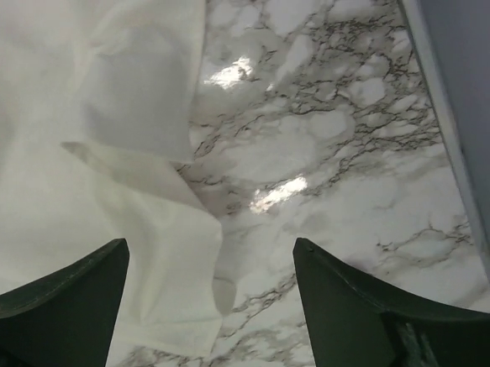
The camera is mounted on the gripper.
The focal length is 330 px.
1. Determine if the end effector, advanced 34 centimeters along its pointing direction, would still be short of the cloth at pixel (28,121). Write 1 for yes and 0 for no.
0
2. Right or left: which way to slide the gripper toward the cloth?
left
